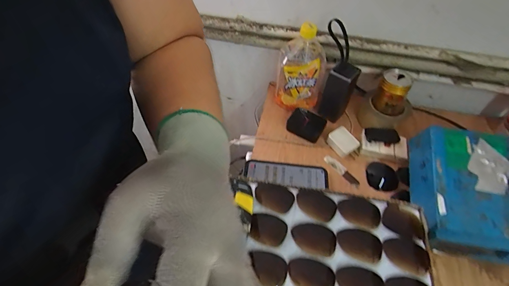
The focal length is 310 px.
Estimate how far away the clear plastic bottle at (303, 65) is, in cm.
64.8
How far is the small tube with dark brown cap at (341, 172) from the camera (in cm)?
61.9
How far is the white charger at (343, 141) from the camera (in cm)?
64.4
